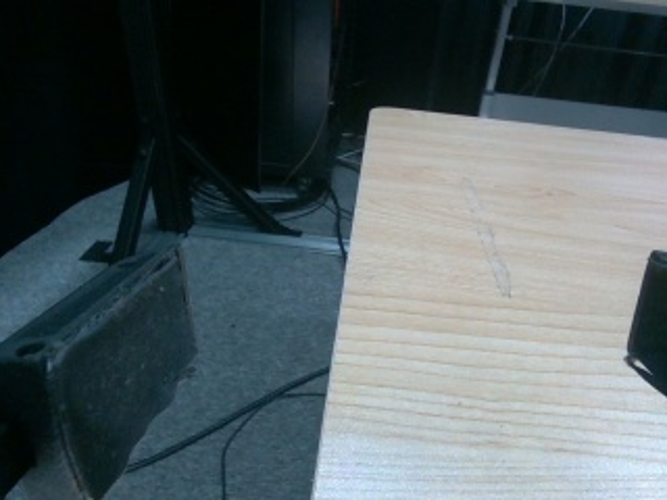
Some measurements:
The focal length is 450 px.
(1) From the camera, how far is the spot at (511, 61)?
Solution: 5.6 ft
(2) Depth comparison between the spot at (61, 257) and the spot at (319, 157): which is farther?
Solution: The spot at (319, 157)
(3) At what distance from the camera does the spot at (80, 269) appear?
Solution: 4.4 ft
(4) camera to the spot at (626, 298) distance pls
Solution: 0.7 ft
(5) Which sits closer to the camera, the spot at (319, 109) or the spot at (538, 207), in this frame?
Solution: The spot at (538, 207)
(6) How far are the spot at (80, 269) and the spot at (626, 298) from each other?
Solution: 4.6 ft
